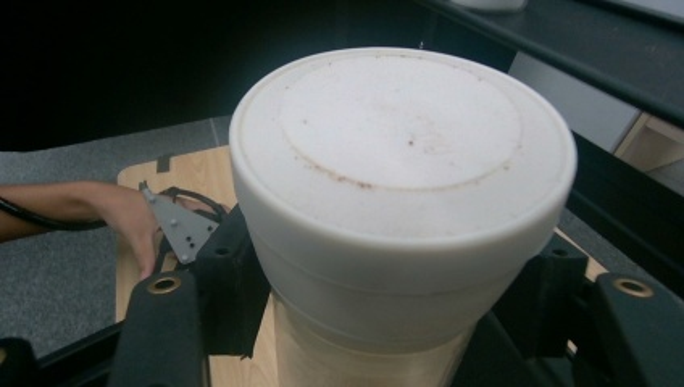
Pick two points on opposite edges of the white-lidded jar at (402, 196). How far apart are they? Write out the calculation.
True size ≈ 6.6 cm
Endpoints: (402, 49), (402, 352)
Size in pixels = 352 - 49 = 303 px
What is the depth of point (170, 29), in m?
1.160
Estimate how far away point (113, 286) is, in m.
1.093
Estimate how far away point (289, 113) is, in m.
0.065
